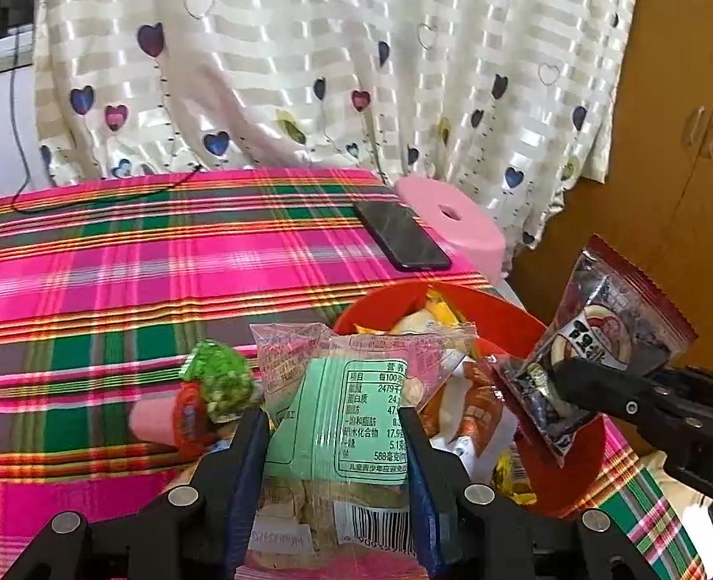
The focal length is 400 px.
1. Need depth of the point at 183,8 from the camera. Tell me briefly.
From the lens, the point at 183,8 is about 0.436 m away.
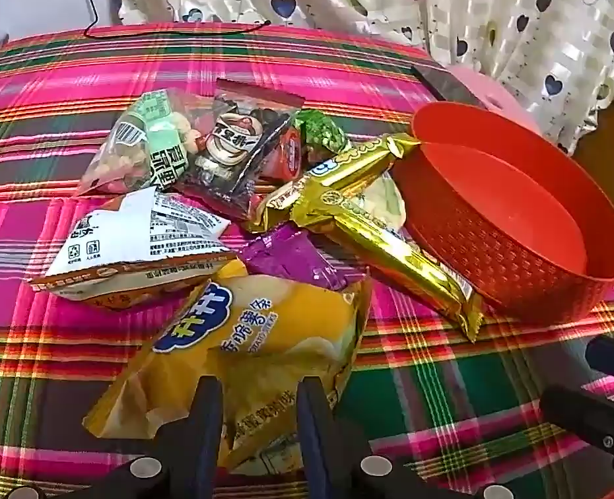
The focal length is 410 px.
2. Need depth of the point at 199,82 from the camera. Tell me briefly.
From the lens, the point at 199,82 is about 0.404 m away.
